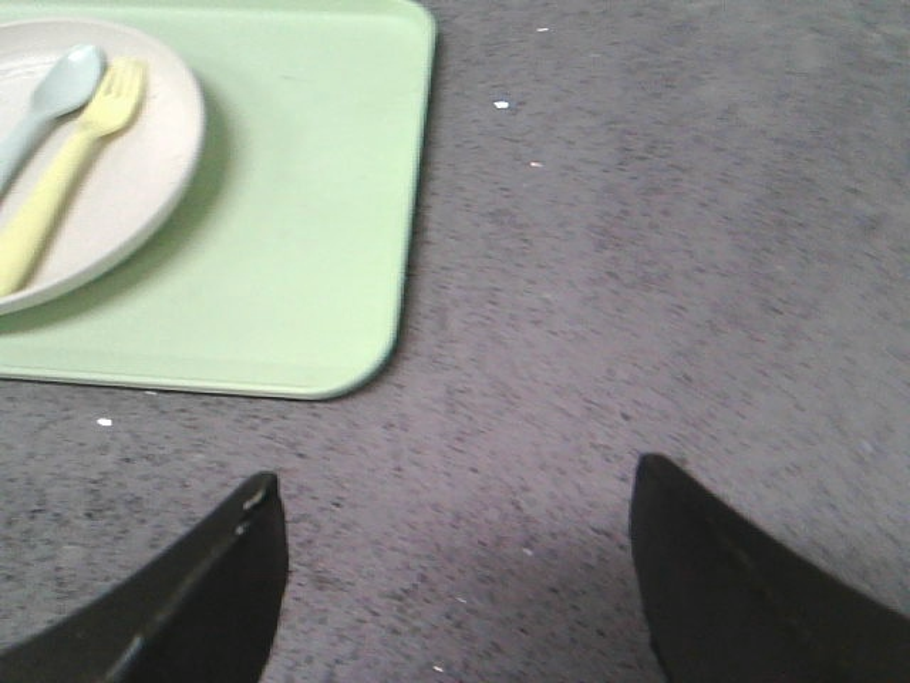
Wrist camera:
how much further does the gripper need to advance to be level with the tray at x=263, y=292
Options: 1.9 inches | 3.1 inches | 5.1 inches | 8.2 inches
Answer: 8.2 inches
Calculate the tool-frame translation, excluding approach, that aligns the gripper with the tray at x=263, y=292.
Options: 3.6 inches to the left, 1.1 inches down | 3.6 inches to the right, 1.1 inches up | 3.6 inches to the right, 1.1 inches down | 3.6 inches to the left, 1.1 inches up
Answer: 3.6 inches to the left, 1.1 inches down
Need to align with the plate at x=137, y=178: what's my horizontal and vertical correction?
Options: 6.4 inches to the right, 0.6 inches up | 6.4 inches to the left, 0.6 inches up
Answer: 6.4 inches to the left, 0.6 inches up
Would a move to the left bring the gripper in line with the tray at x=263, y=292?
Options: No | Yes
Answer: Yes
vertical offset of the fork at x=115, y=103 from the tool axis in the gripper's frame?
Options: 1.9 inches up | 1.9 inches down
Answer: 1.9 inches up
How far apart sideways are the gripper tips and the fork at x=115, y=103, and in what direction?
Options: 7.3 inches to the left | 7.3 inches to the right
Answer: 7.3 inches to the left
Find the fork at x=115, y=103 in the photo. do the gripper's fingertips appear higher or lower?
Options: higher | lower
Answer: lower
